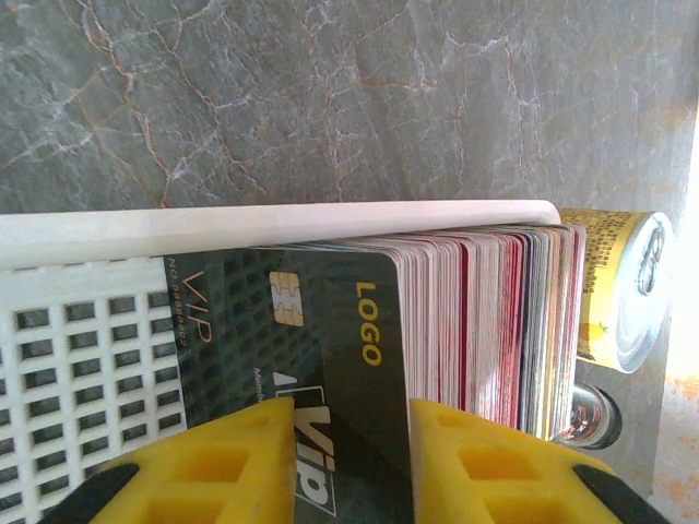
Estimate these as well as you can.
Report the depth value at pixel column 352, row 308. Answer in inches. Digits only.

3.2

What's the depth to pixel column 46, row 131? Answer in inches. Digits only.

3.9

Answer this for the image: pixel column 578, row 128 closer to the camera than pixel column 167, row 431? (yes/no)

no

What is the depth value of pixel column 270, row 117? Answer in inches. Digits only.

5.2

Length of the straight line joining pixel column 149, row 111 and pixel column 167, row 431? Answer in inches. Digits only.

3.6

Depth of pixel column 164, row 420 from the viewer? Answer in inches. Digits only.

4.8

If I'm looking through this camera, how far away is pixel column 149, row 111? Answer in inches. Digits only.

4.4

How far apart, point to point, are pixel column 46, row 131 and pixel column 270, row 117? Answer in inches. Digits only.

2.3

